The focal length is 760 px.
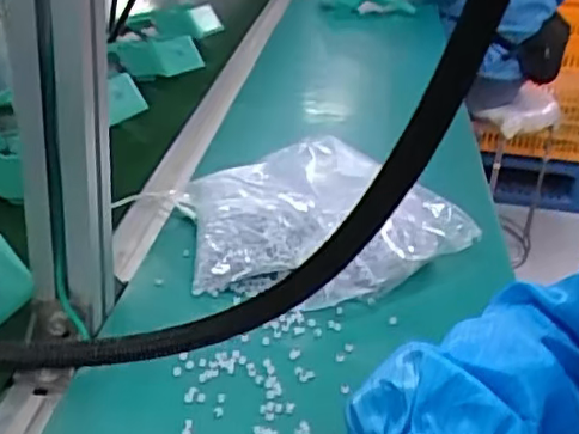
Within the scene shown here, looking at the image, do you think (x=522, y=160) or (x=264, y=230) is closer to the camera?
(x=264, y=230)

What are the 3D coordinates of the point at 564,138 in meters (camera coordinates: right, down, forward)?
(0.838, -0.241, 2.305)

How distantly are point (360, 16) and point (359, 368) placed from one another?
1.077 metres

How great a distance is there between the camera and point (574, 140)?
2324 mm

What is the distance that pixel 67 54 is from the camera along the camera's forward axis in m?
0.405

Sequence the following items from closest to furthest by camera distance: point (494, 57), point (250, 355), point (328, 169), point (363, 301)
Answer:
1. point (250, 355)
2. point (363, 301)
3. point (328, 169)
4. point (494, 57)

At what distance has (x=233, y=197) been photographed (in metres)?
0.616

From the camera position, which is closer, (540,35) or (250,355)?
(250,355)

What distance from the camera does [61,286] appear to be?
47.4cm

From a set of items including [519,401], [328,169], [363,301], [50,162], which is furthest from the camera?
[328,169]

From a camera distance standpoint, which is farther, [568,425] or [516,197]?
[516,197]

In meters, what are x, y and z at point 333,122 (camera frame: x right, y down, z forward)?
(0.080, -0.172, 1.380)

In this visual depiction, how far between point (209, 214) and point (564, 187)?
6.455ft

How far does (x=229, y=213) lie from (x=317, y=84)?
2.368 feet

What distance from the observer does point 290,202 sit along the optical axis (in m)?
0.592

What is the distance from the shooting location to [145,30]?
1180 mm

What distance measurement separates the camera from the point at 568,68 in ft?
7.537

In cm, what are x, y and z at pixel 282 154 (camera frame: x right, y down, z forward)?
(-0.6, -5.5, 67.0)

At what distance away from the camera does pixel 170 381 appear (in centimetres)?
47.7

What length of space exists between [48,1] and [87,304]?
19.0 centimetres

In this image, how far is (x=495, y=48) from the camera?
167.2cm

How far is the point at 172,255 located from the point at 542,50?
1463mm

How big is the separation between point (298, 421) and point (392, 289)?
169mm
